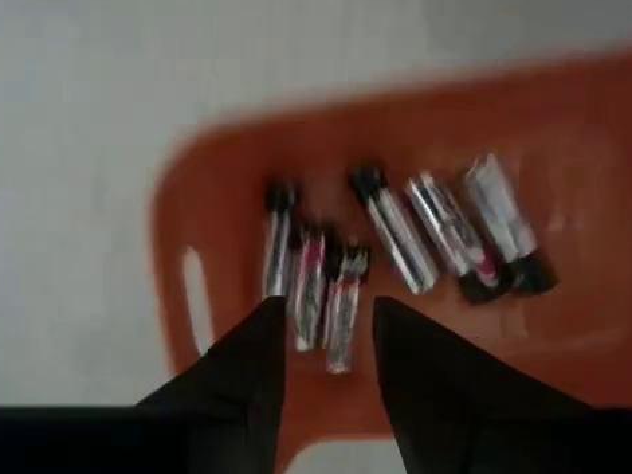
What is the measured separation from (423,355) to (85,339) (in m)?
0.160

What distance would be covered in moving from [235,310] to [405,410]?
3.26 inches

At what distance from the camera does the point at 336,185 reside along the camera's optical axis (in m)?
0.155

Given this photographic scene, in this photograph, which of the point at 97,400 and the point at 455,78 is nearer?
the point at 455,78

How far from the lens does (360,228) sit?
15.4 cm

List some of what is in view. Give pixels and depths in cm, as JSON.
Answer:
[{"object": "orange tray", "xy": [619, 144], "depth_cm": 14.2}]

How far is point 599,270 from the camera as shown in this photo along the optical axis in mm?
146

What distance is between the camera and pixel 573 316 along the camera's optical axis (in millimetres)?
147

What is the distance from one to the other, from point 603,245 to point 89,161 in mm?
190

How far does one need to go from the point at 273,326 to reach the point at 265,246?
2.81 inches

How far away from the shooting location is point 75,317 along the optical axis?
0.180 m

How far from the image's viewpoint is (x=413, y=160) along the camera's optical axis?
151 millimetres

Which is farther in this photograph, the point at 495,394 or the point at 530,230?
the point at 530,230

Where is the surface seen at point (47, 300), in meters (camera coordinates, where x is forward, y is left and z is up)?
(0.181, 0.117, -0.028)

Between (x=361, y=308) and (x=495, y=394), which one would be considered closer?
(x=495, y=394)

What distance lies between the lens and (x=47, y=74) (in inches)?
6.65

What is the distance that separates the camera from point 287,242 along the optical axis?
0.152m

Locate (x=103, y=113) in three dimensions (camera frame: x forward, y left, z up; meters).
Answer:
(0.168, 0.085, 0.049)
